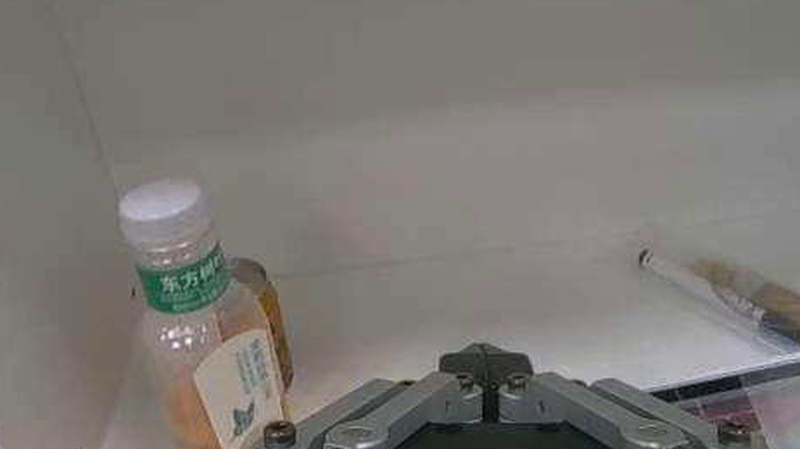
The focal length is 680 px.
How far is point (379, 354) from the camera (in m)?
0.495
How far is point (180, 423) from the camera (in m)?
0.353
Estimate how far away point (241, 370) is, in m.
0.345
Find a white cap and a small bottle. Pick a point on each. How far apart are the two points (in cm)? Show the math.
White cap: at (163, 215), depth ≈ 30.1 cm
Small bottle: at (206, 335), depth ≈ 33.1 cm
Offset in the image plane ≈ 6.0 cm
Depth offset = 33.1 - 30.1 = 3.0 cm
Total distance = √(offset in the image plane² + depth offset²) = √(6.0² + 3.0²) = 6.7 cm
